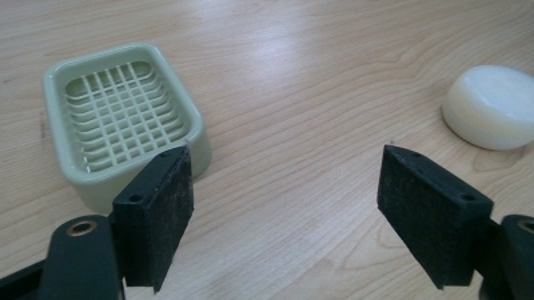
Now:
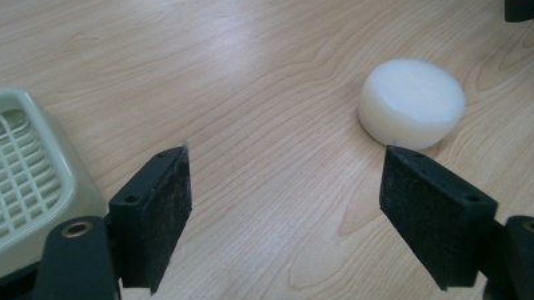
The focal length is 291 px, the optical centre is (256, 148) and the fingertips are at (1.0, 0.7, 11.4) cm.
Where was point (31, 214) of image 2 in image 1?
[157, 143]
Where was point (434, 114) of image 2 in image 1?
[529, 113]
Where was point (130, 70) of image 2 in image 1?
[229, 47]
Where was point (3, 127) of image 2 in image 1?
[131, 74]
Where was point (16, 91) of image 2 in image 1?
[149, 45]
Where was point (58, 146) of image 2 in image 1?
[185, 91]
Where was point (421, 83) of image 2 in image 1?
[515, 86]
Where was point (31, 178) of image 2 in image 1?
[155, 116]
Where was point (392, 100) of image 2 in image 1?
[486, 98]
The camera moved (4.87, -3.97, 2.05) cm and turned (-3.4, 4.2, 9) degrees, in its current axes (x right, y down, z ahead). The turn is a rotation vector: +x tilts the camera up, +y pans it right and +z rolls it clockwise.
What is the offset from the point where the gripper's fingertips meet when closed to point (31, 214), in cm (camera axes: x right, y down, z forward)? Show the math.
Match in image 1: (157, 143)
Lens distortion: small
Corrected for the turn = (157, 143) rotated by (3.4, -4.2, -9) degrees = (132, 143)
Disparity in x = 132 - 31 = 101 px
Pixels from centre = 132 - 256 = -124 px
Depth = (focal length * move right - pixels from centre * move ahead) / disparity = (291 * 4.87 - (-124) * 2.05) / 101 = (1417.17 - (-254.2)) / 101 = 1671.37 / 101 = 16.5 cm
Right of the camera ~ -12.9 cm
Down from the camera ~ 3.8 cm
From the fingertips = (right, down, depth) - fingertips = (-12.9, 3.8, 16.5) - (1.0, 0.7, 11.4) = (-13.9, 3.1, 5.1) cm
Between the fingers? no
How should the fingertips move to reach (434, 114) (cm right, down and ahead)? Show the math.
Match in image 1: (529, 113)
Lens distortion: small
Corrected for the turn = (529, 113) rotated by (3.4, -4.2, -9) degrees = (485, 59)
Disparity in y = 59 - 114 = -55 px
Pixels from centre = 59 - 148 = -89 px
Depth = (focal length * move down - pixels from centre * move ahead) / disparity = (291 * (-3.97) - (-89) * 2.05) / (-55) = (-1155.27 - (-182.45)) / (-55) = -972.82 / (-55) = 17.7 cm
Right of the camera = (x - centre x) * depth / focal length = (434 - 256) * 17.7 / 291 = 10.8 cm
Down from the camera = (y - centre y) * depth / focal length = (114 - 148) * 17.7 / 291 = -2.1 cm
From the fingertips = (right, down, depth) - fingertips = (10.8, -2.1, 17.7) - (1.0, 0.7, 11.4) = (9.8, -2.8, 6.3) cm
Between the fingers? no
